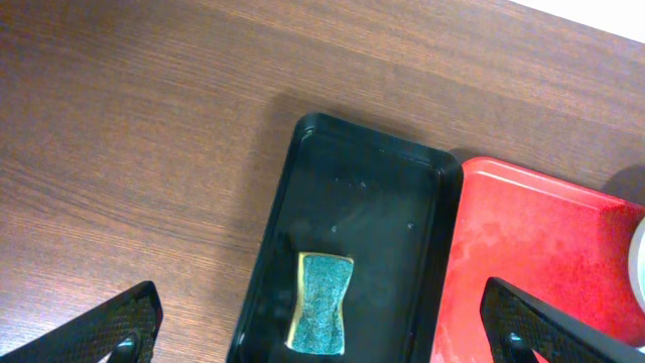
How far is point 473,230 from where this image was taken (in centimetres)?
38.0

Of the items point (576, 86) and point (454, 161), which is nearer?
point (454, 161)

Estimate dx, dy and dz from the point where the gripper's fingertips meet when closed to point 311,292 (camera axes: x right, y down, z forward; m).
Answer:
(-0.010, 0.074, 0.222)

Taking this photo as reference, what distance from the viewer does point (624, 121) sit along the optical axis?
0.443 meters

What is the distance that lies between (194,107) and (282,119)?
0.099 meters

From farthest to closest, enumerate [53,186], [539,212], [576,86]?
[576,86] → [539,212] → [53,186]

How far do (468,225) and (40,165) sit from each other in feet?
1.528

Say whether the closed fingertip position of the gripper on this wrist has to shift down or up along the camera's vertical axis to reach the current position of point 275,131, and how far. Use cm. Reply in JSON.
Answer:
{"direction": "up", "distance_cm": 9.1}

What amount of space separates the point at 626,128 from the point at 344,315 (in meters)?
0.456

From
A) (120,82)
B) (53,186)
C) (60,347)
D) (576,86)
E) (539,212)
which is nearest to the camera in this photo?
(60,347)

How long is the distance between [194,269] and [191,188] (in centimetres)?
8.5

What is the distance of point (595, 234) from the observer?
0.401 m

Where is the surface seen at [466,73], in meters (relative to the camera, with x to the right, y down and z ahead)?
(0.185, -0.141, 0.422)

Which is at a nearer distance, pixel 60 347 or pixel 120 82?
pixel 60 347

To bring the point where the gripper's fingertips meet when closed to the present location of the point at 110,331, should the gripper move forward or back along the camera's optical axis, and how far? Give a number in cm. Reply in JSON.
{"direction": "back", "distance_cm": 2.2}

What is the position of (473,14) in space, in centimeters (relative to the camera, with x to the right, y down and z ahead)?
(20.4, -22.8, 44.1)

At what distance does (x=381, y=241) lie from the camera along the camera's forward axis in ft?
1.188

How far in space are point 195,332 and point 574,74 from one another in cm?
57.4

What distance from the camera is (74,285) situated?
316 millimetres

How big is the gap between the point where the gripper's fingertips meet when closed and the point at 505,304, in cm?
5.0

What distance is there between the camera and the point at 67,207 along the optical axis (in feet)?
1.075

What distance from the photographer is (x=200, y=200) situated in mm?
347

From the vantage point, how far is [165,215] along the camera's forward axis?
339mm

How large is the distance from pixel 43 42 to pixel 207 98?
185 mm

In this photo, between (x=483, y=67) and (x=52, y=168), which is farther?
(x=483, y=67)

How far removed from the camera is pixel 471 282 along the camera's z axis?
369 millimetres

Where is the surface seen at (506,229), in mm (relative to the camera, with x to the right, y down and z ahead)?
(218, 56, 386)
